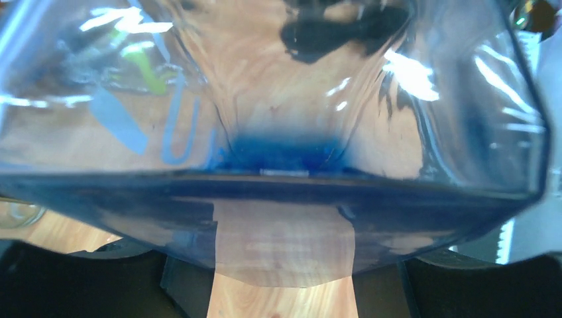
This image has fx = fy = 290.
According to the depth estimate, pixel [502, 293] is 43 millimeters from the camera.
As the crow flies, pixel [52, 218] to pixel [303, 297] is 421 millimeters.
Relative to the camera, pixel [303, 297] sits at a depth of 375 millimeters.
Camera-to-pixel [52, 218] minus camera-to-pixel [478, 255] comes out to 104 millimeters.
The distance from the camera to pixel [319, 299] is 371 millimeters.
